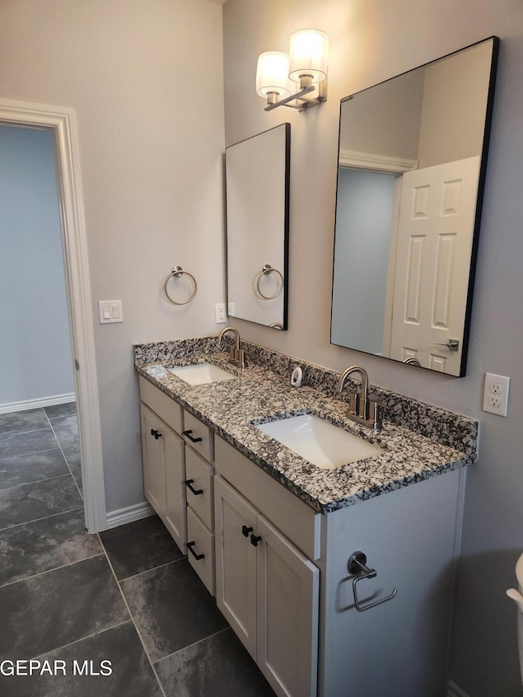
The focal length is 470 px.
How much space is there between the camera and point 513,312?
122 centimetres

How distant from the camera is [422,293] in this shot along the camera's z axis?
4.77ft

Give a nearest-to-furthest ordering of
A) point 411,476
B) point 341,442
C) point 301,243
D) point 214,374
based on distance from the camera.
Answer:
1. point 411,476
2. point 341,442
3. point 301,243
4. point 214,374

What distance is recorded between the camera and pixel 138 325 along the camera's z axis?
2.41 m

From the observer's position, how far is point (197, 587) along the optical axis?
2.04 meters

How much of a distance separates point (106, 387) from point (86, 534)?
30.5 inches

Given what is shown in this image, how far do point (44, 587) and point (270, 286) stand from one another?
1.67m

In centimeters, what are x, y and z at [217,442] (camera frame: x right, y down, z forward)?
(-16, 33, 165)

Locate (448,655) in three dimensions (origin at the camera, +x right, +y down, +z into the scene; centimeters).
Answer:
(59, 97, 149)

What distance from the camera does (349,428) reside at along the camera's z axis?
62.1 inches

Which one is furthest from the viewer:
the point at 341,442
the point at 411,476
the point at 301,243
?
the point at 301,243

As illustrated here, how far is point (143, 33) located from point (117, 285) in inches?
46.4

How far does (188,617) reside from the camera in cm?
188

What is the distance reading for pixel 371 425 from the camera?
155 centimetres

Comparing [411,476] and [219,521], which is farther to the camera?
[219,521]

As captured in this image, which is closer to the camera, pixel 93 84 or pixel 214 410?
pixel 214 410

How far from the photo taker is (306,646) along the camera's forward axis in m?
1.23

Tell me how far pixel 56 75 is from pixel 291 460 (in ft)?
6.37

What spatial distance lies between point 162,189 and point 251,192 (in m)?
0.46

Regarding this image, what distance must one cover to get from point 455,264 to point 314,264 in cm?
72

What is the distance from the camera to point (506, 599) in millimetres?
1311

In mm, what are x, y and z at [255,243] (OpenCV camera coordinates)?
(-28, -513, 2297)

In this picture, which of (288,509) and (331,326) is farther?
(331,326)
